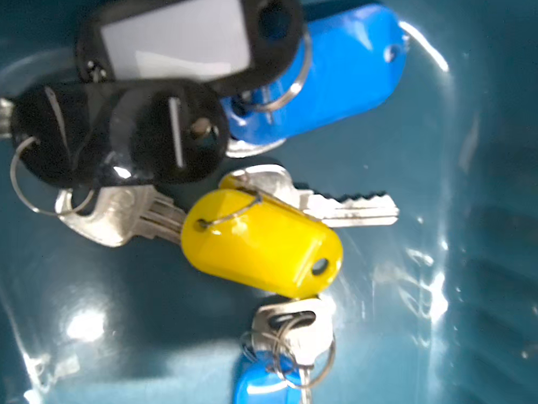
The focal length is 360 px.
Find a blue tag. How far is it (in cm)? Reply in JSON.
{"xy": [267, 400], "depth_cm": 11.5}
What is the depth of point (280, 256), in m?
0.096
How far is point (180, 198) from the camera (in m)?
0.093
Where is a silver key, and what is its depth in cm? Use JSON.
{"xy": [353, 212], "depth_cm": 10.2}
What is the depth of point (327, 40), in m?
0.080
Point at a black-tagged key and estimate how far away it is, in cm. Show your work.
Location: (127, 134)
Endpoints: (11, 137), (228, 130)
Apparent span = √((228 - 11)² + (137 - 130)²) = 217 px
Physical span ≈ 4.7 cm
Depth = focal length · physical span / apparent span = 360 · 4.7 / 217 = 7.8 cm
